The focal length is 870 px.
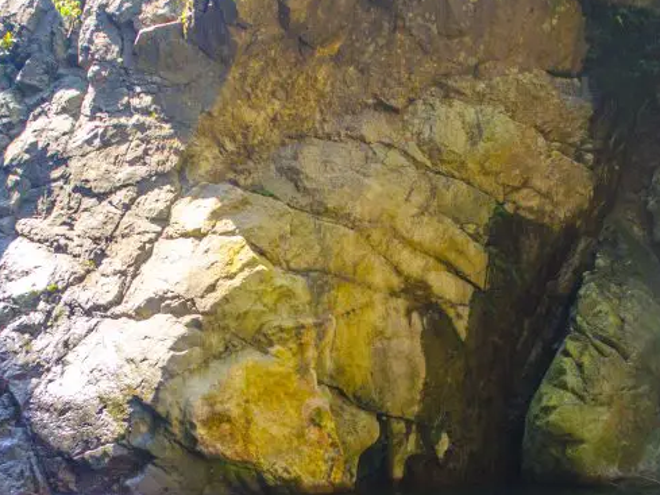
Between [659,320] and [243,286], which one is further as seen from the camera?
[659,320]

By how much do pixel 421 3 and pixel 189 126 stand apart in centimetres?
401

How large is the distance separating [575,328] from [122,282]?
6.53 m

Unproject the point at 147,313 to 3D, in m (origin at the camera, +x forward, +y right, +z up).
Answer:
(11.15, -2.37, -0.86)

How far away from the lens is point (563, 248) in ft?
43.4

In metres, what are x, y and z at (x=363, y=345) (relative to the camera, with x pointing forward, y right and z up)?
(11.54, 0.44, -1.32)

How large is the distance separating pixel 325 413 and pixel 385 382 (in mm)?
1087

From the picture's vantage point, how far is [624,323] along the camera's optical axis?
1280 centimetres

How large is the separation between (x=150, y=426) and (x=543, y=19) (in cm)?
845

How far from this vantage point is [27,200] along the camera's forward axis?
513 inches

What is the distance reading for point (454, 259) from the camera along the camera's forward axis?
486 inches

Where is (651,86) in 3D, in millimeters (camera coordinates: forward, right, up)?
(13929, 4920, 2433)

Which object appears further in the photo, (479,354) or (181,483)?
(479,354)

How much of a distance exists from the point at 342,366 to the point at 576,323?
378cm

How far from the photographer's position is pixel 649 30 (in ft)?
45.7

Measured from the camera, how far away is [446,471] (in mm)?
12054

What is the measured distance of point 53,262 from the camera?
12212mm

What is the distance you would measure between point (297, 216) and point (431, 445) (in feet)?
12.0

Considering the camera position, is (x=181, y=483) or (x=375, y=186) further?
(x=375, y=186)

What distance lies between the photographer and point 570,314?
1301cm

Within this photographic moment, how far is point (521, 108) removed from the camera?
13317mm
